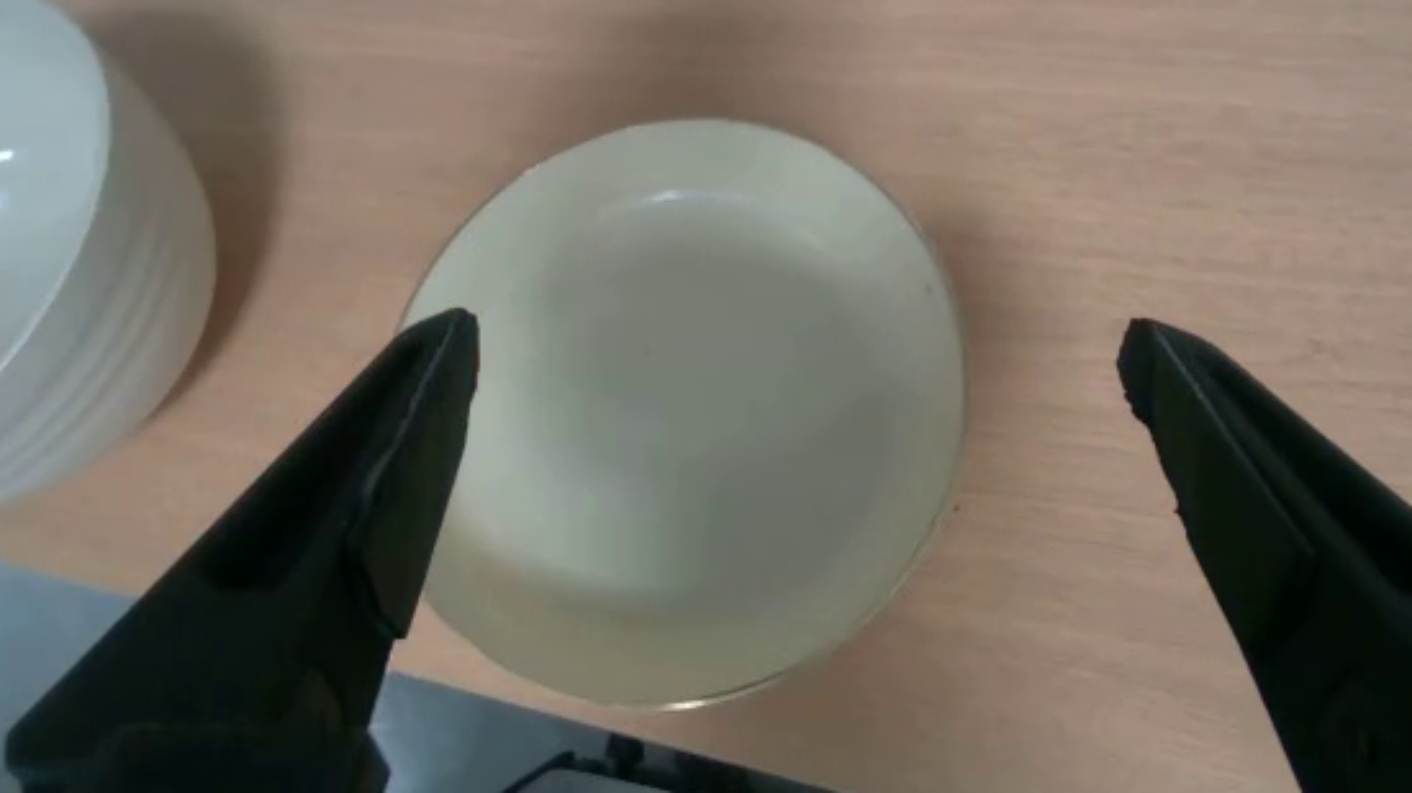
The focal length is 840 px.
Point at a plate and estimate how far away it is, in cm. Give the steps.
Location: (697, 468)
Opposite edges: (664, 124), (713, 702)
Apparent size = √((713 − 664)² + (702 − 124)²) = 580 px
Actual size ≈ 14.2 cm
Depth = focal length × actual size / apparent size = 840 × 14.2 / 580 = 20.6 cm
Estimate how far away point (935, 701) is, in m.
0.182
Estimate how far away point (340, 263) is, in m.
0.252
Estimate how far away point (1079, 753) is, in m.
0.174
